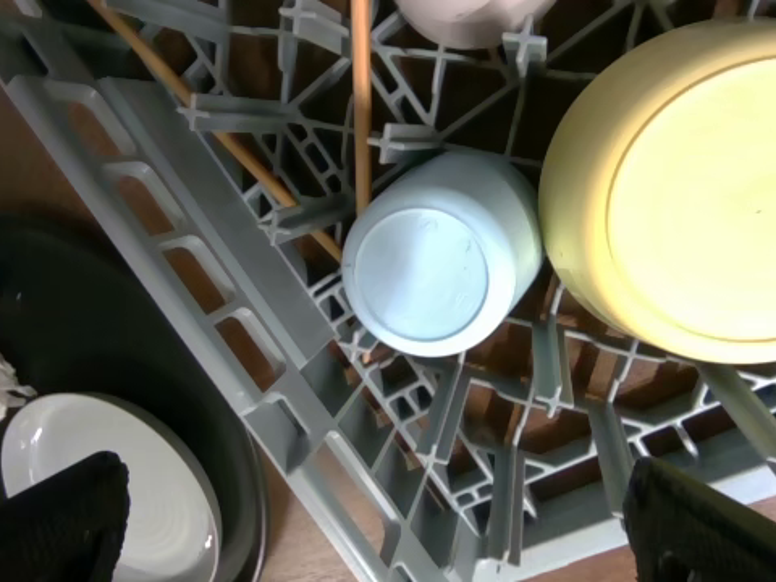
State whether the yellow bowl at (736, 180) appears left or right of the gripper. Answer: right
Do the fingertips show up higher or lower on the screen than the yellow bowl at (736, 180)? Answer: lower
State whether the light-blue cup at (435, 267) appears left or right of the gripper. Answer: right
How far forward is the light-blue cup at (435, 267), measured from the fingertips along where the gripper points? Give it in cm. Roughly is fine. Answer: 8 cm
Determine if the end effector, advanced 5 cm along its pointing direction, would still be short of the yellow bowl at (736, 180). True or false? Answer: true
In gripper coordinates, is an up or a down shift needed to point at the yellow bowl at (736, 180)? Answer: up
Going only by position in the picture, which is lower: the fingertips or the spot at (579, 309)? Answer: the fingertips
